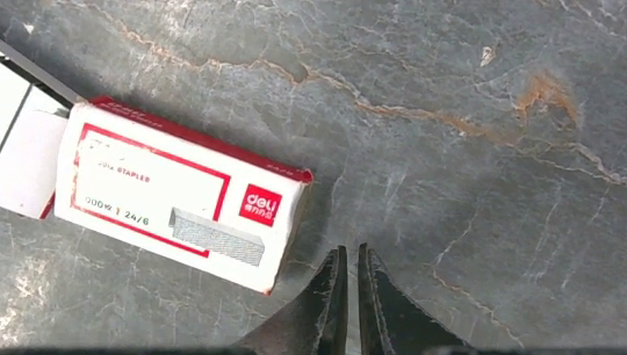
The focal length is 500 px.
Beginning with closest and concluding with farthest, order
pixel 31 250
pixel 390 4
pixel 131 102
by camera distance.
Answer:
pixel 390 4 → pixel 131 102 → pixel 31 250

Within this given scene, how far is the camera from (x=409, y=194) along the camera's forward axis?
5.91 inches

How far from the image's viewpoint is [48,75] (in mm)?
155

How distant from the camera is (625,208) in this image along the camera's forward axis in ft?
0.46

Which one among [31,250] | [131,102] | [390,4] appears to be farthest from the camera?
[31,250]

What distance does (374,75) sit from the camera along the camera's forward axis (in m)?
0.14

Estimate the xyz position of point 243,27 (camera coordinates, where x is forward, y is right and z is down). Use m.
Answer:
(0.146, -0.019, -0.042)

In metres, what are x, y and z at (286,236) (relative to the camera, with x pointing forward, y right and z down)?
(0.142, -0.007, 0.017)

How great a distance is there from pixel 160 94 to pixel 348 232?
2.77 inches

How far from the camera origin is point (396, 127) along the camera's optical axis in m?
0.15

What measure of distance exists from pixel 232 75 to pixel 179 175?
0.109 ft

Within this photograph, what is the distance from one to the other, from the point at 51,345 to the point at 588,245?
0.19 m

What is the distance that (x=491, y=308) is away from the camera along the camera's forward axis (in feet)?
0.51

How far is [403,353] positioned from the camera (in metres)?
0.07

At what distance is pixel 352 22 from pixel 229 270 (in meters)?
0.08

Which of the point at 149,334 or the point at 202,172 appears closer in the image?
the point at 202,172

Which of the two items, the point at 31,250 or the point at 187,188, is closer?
the point at 187,188

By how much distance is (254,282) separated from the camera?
0.15 m

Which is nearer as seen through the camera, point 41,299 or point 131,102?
point 131,102

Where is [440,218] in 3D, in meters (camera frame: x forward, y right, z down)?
(0.151, 0.039, 0.013)

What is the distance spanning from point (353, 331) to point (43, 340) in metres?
0.15

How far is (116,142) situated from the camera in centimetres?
14.2
